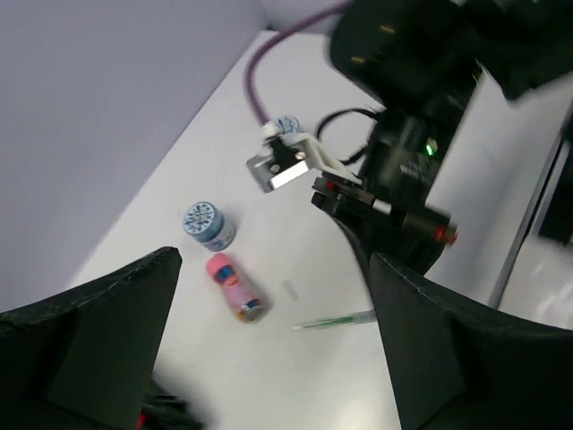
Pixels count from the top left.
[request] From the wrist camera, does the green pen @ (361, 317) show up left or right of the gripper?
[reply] right
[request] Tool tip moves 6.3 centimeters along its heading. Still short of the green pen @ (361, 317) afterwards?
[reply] yes
